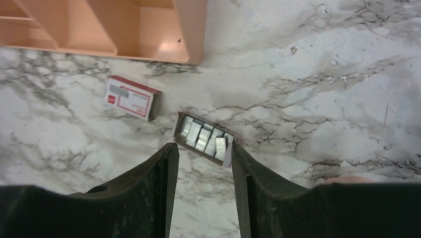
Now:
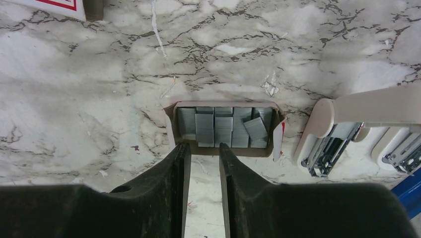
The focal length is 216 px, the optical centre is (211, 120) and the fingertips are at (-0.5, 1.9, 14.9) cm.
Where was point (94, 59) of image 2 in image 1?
[146, 135]
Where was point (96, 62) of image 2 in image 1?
[147, 137]
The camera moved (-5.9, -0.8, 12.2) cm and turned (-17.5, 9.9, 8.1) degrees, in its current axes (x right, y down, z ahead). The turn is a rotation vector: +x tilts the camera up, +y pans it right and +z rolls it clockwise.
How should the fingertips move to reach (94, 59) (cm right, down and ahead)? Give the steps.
Same point in image 1: (146, 135)
Lens distortion: small
Corrected for the turn = (146, 135) rotated by (17.5, -9.9, -8.1) degrees = (99, 80)
Shift in y = 80 − 59 = 21 px
Pixels from centre = 80 − 120 = -40 px
Depth = (focal length × move down − pixels from centre × move ahead) / shift = (216 × (-0.8) − (-40) × 12.2) / 21 = (-172.8 − (-488)) / 21 = 315.2 / 21 = 15.0 cm
Right of the camera = (x − centre x) × depth / focal length = (94 − 211) × 15.0 / 216 = -8.1 cm
Down from the camera = (y − centre y) × depth / focal length = (59 − 120) × 15.0 / 216 = -4.2 cm
From the fingertips = (right, down, depth) − fingertips = (-8.1, -4.2, 15.0) − (-0.5, 1.9, 14.9) = (-7.6, -6.1, 0.1) cm
Would closing now pinch that exact spot? no
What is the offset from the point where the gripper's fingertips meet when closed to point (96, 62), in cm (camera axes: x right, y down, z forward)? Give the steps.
Same point in image 1: (147, 137)
Lens distortion: small
Corrected for the turn = (147, 137) rotated by (17.5, -9.9, -8.1) degrees = (101, 82)
Shift in y = 82 − 62 = 20 px
Pixels from centre = 82 − 120 = -38 px
Depth = (focal length × move down − pixels from centre × move ahead) / shift = (216 × (-0.8) − (-38) × 12.2) / 20 = (-172.8 − (-463.6)) / 20 = 290.8 / 20 = 14.5 cm
Right of the camera = (x − centre x) × depth / focal length = (96 − 211) × 14.5 / 216 = -7.7 cm
Down from the camera = (y − centre y) × depth / focal length = (62 − 120) × 14.5 / 216 = -3.9 cm
From the fingertips = (right, down, depth) − fingertips = (-7.7, -3.9, 14.5) − (-0.5, 1.9, 14.9) = (-7.2, -5.8, -0.4) cm
Would closing now pinch that exact spot? no
